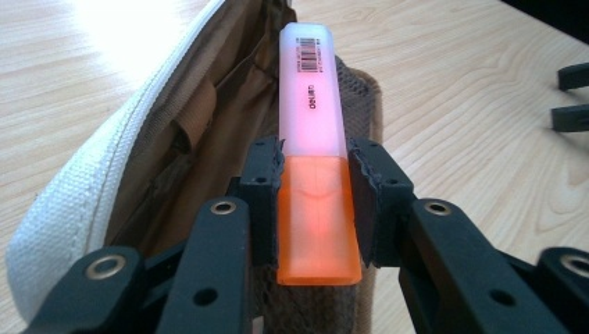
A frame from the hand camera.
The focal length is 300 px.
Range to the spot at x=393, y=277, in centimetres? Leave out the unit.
18.3
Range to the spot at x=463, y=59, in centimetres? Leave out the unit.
34.7
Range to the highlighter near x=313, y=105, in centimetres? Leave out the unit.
10.7
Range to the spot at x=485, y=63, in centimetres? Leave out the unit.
35.0
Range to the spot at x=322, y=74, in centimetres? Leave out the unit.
11.6
